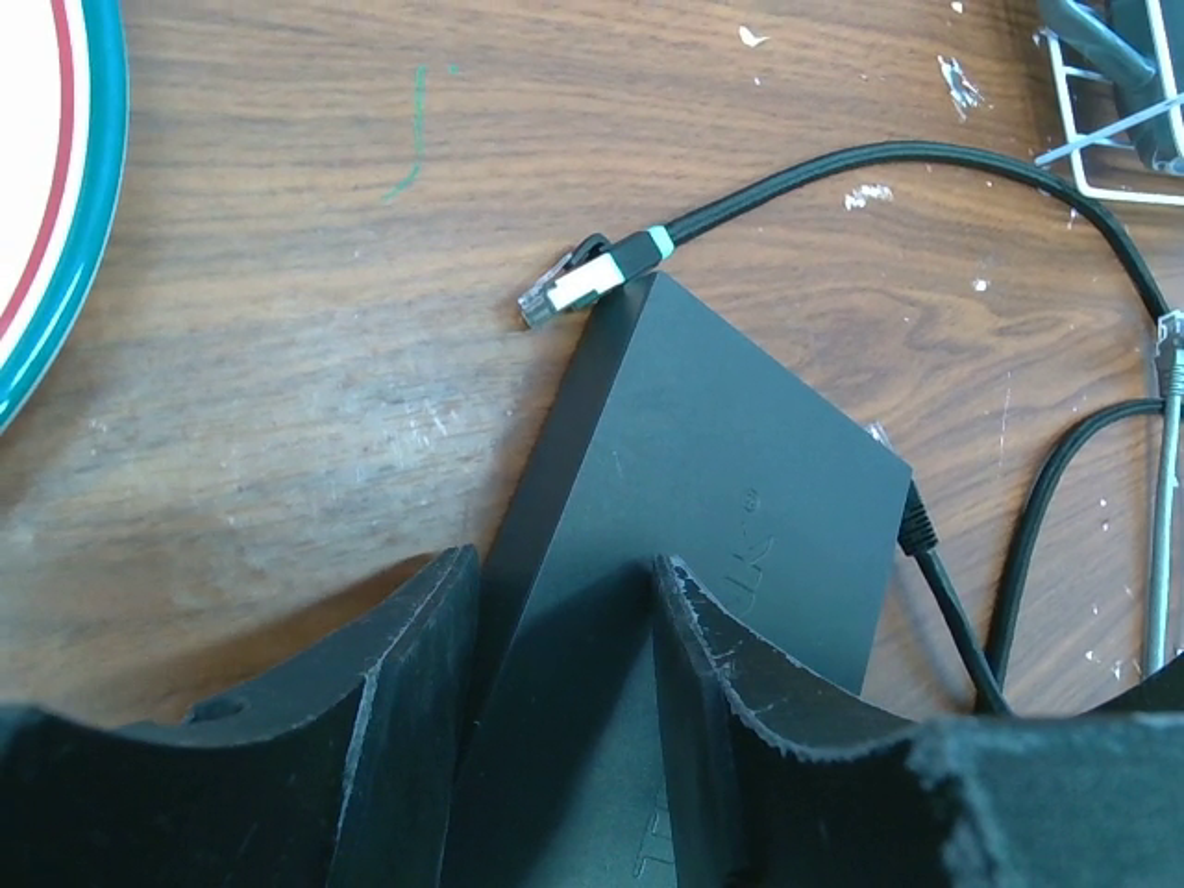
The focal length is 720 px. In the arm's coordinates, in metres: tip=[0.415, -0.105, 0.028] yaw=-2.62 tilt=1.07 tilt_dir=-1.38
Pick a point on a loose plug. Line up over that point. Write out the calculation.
Loose plug: at (565, 287)
Spot straight below the gripper: (564, 568)
Error right in the picture ≈ 0.003 m
Error up in the picture ≈ 0.063 m
Picture right, in the arm's axes = (cos(yaw), sin(yaw)) = (cos(-2.62), sin(-2.62)) = (-0.867, -0.498)
Picture up, in the arm's axes = (-sin(yaw), cos(yaw)) = (0.498, -0.867)
Move = error right × picture right + error up × picture up = 0.003 × (-0.867, -0.498) + 0.063 × (0.498, -0.867) = (0.029, -0.056) m
New position = tip + move = (0.415, -0.105) + (0.029, -0.056) = (0.444, -0.161) m
Length of the move = √(0.029² + (-0.056)²) = 0.063 m
Lined up before the move (within 0.02 m)? 0.063 ≥ 0.02, so no
